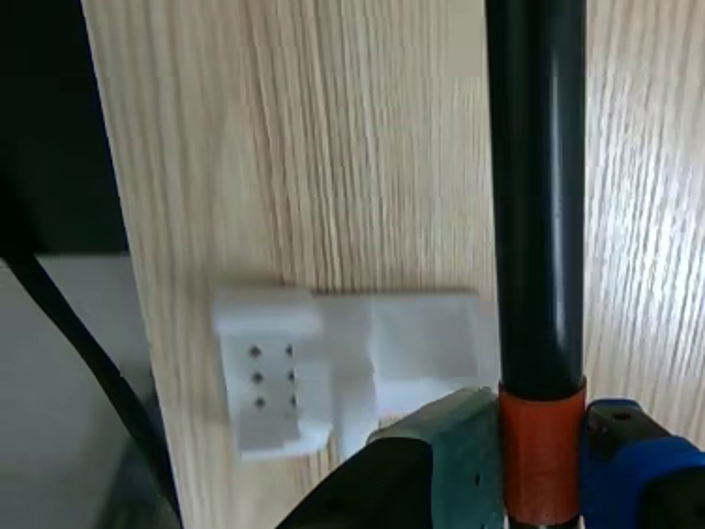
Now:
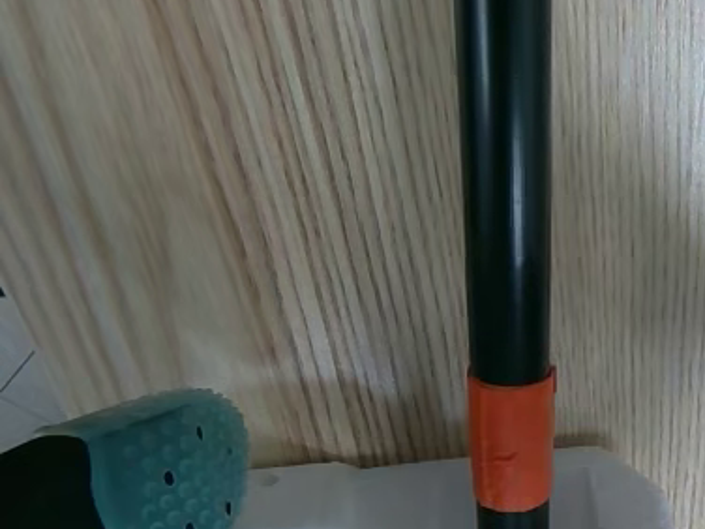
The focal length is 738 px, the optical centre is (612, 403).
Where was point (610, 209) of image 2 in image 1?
[483, 140]
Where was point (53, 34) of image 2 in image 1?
[185, 1]
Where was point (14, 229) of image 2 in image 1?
[130, 109]
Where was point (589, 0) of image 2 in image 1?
[478, 24]
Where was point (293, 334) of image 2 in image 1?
[288, 198]
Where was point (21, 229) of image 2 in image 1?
[135, 109]
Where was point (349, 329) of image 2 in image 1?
[324, 198]
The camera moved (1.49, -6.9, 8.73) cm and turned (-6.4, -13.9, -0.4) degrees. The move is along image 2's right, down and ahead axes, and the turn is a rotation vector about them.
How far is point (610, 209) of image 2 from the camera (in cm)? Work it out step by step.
Match in image 1: (483, 140)
Lens distortion: small
Corrected for the turn = (483, 140) rotated by (6.4, 13.9, 0.4) degrees = (664, 46)
Parallax in y = 46 − 209 = -163 px
Pixels from centre = 46 − 403 = -357 px
Depth = (focal length × move down − pixels from centre × move ahead) ÷ parallax = (738 × (-6.9) − (-357) × 8.73) ÷ (-163) = (-5092.2 − (-3116.61)) ÷ (-163) = -1975.59 ÷ (-163) = 12.1 cm
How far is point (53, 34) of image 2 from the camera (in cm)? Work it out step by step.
Match in image 1: (185, 1)
Lens distortion: too large to triangulate
Depth by eye ≈ 9.5 cm
